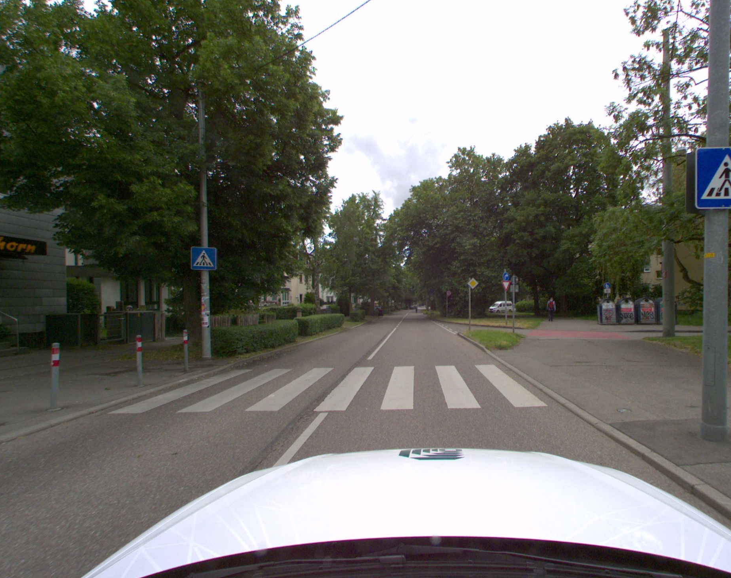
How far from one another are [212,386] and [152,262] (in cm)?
549

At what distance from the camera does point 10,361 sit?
442 inches

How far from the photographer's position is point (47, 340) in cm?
1473

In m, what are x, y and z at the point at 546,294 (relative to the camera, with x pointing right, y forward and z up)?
(23.79, 47.24, -0.71)

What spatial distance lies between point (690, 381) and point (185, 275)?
1591cm

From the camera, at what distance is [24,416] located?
20.1 feet

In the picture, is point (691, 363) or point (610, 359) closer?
point (691, 363)

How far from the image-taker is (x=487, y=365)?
30.1 ft

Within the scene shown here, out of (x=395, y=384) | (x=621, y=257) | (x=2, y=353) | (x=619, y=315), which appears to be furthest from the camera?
(x=619, y=315)

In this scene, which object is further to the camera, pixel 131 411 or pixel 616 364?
pixel 616 364

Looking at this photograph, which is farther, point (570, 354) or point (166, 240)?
point (166, 240)

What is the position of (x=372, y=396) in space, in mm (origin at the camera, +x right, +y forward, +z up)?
(169, 6541, -1803)

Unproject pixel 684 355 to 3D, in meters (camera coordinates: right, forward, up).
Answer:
(8.29, 8.77, -1.70)

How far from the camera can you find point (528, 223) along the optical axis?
3349 centimetres

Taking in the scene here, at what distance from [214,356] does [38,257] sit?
25.1ft

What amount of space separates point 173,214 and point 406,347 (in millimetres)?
7980

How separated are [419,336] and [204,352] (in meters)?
9.46

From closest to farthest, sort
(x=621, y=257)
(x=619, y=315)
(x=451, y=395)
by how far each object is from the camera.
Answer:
(x=451, y=395) < (x=621, y=257) < (x=619, y=315)

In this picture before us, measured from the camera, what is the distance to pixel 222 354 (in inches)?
463

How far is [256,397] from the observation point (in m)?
6.84

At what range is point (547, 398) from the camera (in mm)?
5798

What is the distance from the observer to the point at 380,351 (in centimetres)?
1314

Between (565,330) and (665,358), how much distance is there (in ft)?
45.0
